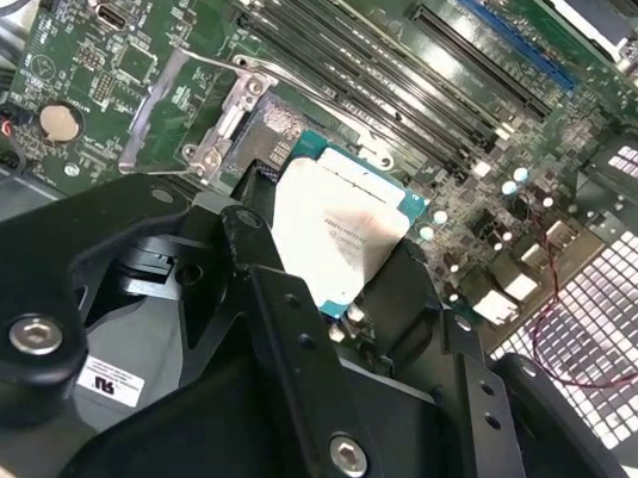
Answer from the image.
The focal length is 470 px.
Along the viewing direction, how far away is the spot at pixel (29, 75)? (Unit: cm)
24.1 centimetres
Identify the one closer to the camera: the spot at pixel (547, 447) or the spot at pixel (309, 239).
the spot at pixel (547, 447)
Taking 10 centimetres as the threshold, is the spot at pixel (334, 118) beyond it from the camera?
yes
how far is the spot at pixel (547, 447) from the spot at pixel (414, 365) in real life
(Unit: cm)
3.3 centimetres
